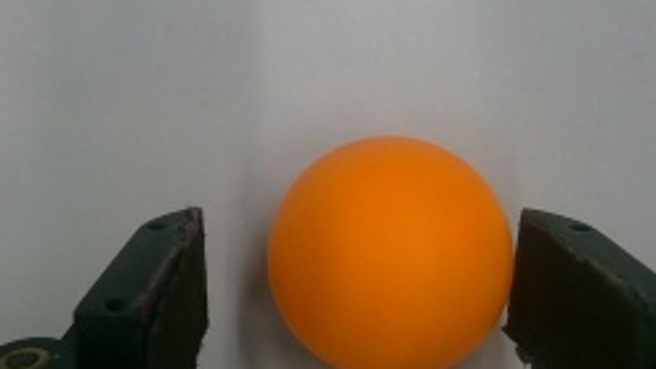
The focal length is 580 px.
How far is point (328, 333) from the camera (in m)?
0.091
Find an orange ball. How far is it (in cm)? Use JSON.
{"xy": [391, 253], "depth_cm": 8.6}
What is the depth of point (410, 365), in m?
0.091
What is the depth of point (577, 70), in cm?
12.0
